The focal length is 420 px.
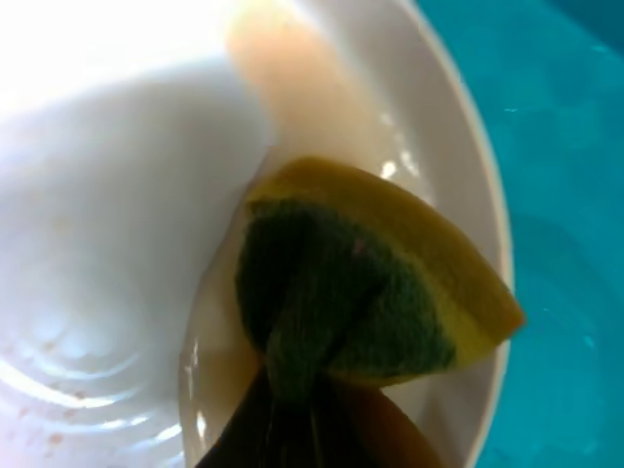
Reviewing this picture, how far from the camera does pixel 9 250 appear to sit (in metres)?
0.093

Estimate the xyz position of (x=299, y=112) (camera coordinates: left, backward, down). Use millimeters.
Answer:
(3, -95, -28)

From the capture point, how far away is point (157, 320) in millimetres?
97

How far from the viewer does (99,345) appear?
0.096m

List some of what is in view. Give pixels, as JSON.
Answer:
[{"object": "sponge", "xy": [372, 306]}]

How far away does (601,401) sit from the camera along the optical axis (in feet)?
0.422

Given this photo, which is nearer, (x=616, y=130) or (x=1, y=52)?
(x=1, y=52)

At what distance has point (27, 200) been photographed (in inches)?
3.60

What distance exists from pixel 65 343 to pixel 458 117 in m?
0.107

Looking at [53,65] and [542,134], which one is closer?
[53,65]

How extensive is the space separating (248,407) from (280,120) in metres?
0.060

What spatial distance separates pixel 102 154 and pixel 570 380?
0.140 meters

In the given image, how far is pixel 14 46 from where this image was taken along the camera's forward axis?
89mm

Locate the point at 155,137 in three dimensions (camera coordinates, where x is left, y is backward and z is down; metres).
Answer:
(0.035, -0.092, -0.022)

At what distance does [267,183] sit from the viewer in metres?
0.097

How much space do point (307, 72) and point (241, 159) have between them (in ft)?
0.081

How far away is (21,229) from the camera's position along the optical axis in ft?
0.304
